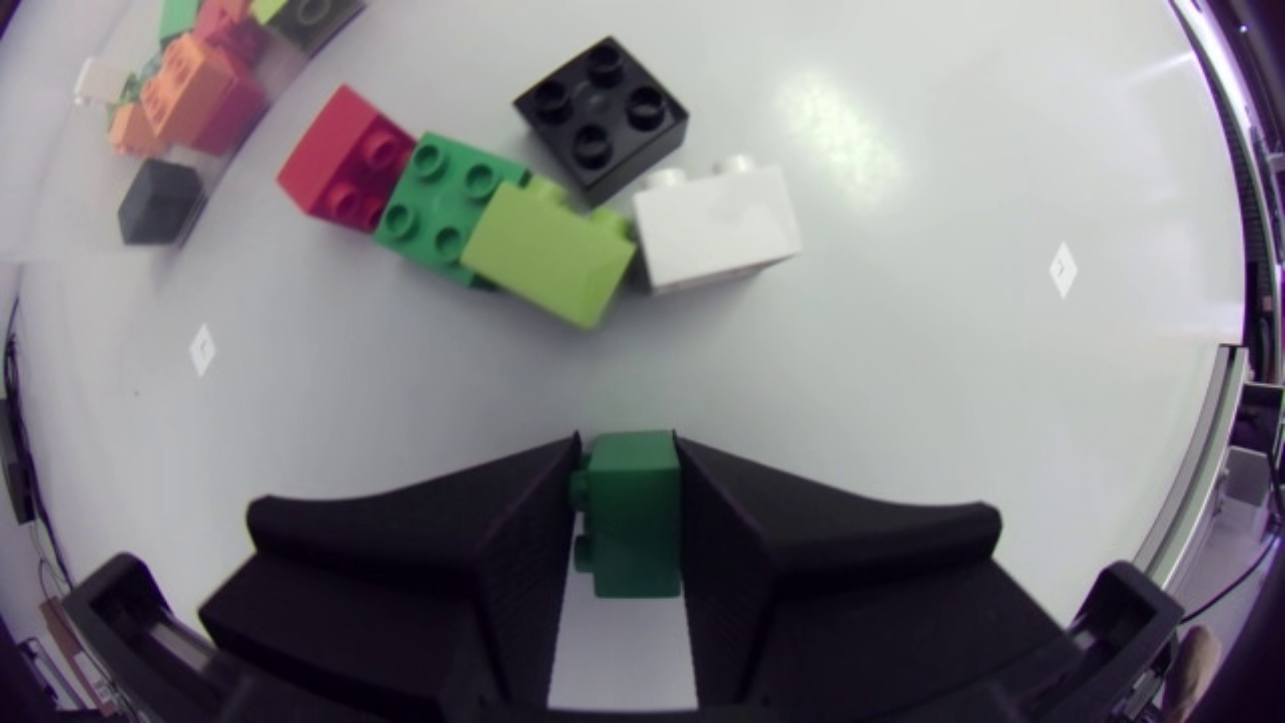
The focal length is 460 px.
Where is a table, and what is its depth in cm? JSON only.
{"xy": [944, 382], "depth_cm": 11.6}
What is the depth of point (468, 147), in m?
0.10
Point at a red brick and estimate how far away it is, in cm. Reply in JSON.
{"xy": [346, 155], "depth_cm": 9.0}
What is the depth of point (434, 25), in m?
0.12
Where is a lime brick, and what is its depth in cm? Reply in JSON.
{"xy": [553, 250], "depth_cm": 8.8}
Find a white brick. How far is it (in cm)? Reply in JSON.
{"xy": [717, 227], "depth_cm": 8.7}
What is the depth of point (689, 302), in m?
0.12
